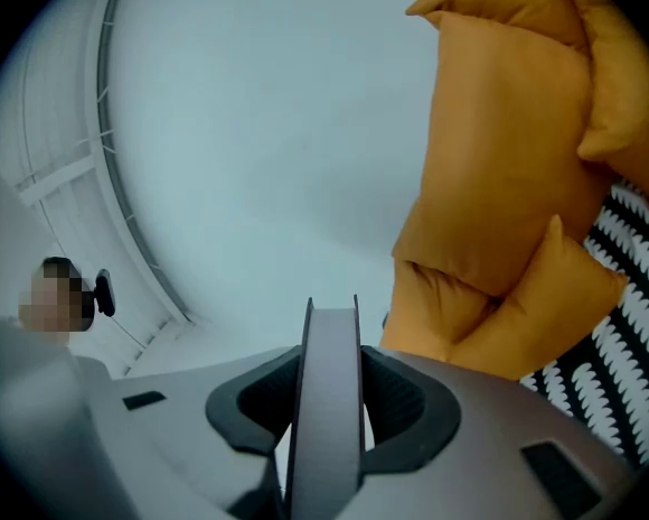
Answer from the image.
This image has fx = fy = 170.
**the spot at pixel [265, 327] further than 90 inches from cam
Yes or no?**
No.

**Guess how far the spot at pixel [381, 223] is from the lens. Roughly is fine.**
20 inches.

**From where the camera sits, does the spot at pixel [194, 339] lie nearer than the spot at pixel [321, 240]? Yes or no?**
No.

**Which is nearer in depth, the spot at pixel [235, 257] or the spot at pixel [364, 166]?**
The spot at pixel [364, 166].

**What's the as-the-crow-flies distance from the spot at pixel [189, 232] to the spot at pixel [321, 240]? Roughly is fine.**
33 inches.

**Taking depth into account, what's the distance between the spot at pixel [235, 257] and the spot at pixel [194, 339]? Roughly is fine.**
65 inches.

**what is distance of the spot at pixel [189, 232] to the camera
Roughly is fine.**
34 inches.

